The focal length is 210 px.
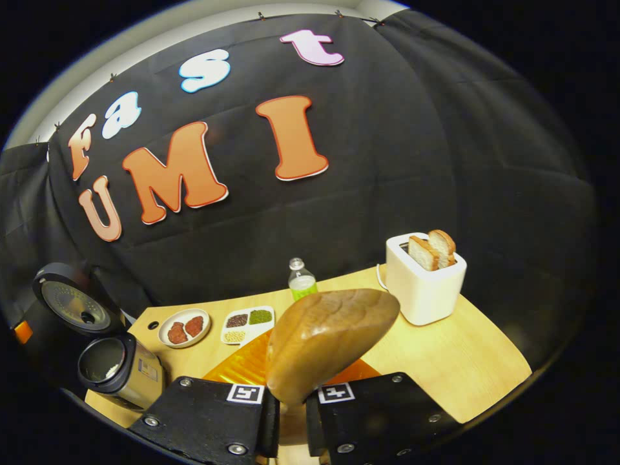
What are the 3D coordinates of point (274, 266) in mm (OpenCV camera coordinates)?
(-123, 134, 702)

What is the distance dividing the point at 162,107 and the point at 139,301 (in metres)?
0.953

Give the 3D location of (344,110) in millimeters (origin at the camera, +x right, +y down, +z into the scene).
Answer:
(124, -446, 559)

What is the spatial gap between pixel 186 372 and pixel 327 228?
65.2 centimetres

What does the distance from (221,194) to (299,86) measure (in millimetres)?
485

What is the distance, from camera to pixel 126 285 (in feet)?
2.115

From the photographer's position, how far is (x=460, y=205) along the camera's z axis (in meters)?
0.657

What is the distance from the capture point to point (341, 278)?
0.684m

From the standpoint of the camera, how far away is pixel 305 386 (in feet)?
0.195

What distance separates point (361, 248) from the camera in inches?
28.20

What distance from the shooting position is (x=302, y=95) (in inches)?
20.74

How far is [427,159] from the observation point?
24.82 inches

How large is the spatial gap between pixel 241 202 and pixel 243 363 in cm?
59.1

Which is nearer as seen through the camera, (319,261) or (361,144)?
(361,144)

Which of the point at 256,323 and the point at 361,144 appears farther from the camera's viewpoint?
the point at 361,144

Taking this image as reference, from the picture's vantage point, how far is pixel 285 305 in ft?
1.976

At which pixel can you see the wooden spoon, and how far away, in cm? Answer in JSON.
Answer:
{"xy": [328, 342], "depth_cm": 6.0}

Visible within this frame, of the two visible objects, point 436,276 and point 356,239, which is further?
point 356,239
